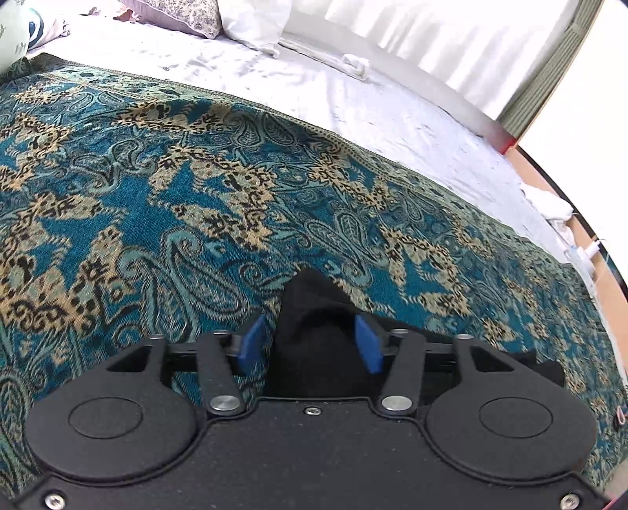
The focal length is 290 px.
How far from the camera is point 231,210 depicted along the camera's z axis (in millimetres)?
238

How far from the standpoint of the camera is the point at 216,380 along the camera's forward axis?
69 mm

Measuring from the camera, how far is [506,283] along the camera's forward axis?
0.39 metres

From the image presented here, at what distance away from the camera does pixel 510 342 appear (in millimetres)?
289

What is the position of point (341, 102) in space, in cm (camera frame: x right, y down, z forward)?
(6.5, -33.2, 61.1)

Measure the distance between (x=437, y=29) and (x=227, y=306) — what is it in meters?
1.64

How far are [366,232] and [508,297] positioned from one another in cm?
26.0

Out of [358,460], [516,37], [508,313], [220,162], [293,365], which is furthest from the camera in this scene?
[516,37]

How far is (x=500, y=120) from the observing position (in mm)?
1403

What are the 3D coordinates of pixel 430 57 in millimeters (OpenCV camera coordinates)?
(620, -1004, 1217)

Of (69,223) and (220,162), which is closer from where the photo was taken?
(69,223)

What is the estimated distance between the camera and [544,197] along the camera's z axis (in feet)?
3.02

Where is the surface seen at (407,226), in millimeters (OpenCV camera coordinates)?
(114, -26, 344)

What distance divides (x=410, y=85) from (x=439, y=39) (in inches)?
12.79

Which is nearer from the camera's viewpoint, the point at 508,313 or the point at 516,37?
the point at 508,313

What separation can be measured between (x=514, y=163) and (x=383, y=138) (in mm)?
1308

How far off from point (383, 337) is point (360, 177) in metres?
0.29

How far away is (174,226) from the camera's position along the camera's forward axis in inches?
7.89

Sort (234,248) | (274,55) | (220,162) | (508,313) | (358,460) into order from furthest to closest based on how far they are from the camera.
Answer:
(274,55), (508,313), (220,162), (234,248), (358,460)

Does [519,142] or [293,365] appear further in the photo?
[519,142]

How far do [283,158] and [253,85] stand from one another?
9.96 inches

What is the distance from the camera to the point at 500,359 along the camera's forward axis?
0.07 meters

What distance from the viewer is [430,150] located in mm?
659
